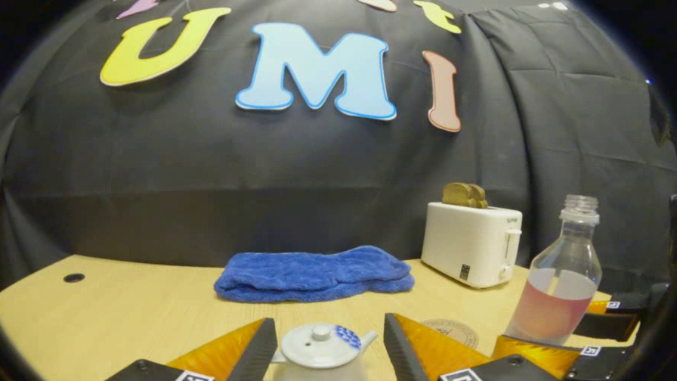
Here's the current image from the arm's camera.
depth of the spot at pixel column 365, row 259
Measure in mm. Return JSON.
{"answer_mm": 506}

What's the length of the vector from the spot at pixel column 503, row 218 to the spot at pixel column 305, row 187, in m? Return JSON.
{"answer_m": 0.409}

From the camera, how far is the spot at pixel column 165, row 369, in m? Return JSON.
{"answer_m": 0.049}

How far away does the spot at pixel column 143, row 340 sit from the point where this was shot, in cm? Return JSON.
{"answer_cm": 16.3}

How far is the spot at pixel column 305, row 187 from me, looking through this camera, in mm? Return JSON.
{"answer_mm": 521}

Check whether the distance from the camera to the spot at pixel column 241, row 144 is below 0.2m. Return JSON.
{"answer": false}

